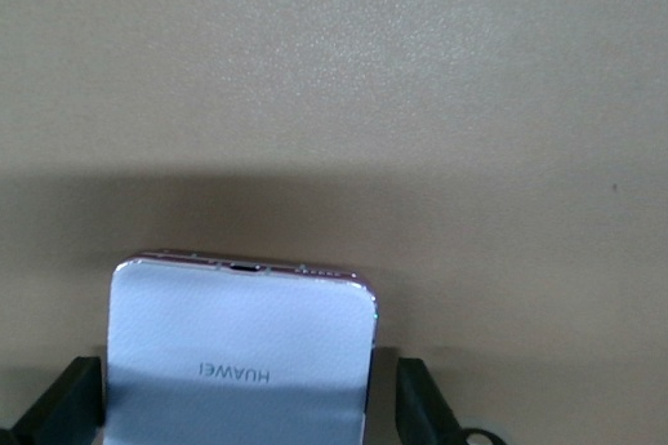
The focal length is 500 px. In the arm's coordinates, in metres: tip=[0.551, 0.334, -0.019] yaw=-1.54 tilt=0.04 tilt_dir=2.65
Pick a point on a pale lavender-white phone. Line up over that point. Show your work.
Pale lavender-white phone: pixel (239, 375)
Where the gripper would land: (249, 370)
Gap right in the image ≈ -0.001 m
Gap up in the image ≈ 0.012 m
Image right, in the arm's axes = (cos(yaw), sin(yaw)) = (cos(-1.54), sin(-1.54)) = (0.031, -1.000)
Image up, in the arm's axes = (-sin(yaw), cos(yaw)) = (1.000, 0.031)
Move = gap right · image right + gap up · image up = -0.001 · (0.031, -1.000) + 0.012 · (1.000, 0.031) = (0.012, 0.001) m
New position = tip + move = (0.551, 0.334) + (0.012, 0.001) = (0.563, 0.335) m
Distance to move = √(0.012² + 0.001²) = 0.012 m
Already lined up (within 0.02 m)? 0.012 < 0.02, so yes
